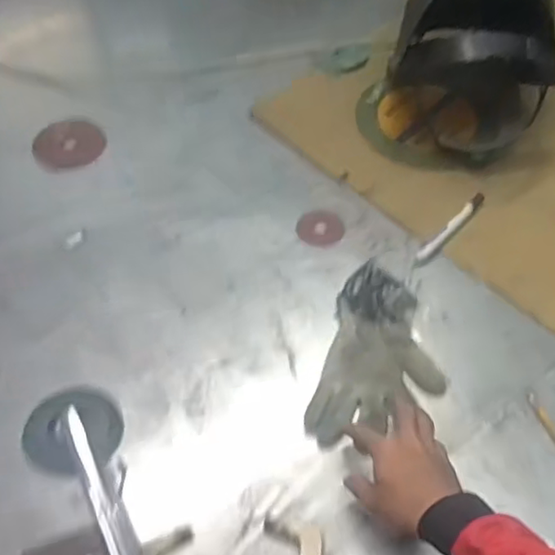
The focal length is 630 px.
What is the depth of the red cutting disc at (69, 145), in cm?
88.1
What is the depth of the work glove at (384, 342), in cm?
71.0
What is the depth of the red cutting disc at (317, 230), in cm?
82.8
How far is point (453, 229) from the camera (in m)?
0.822
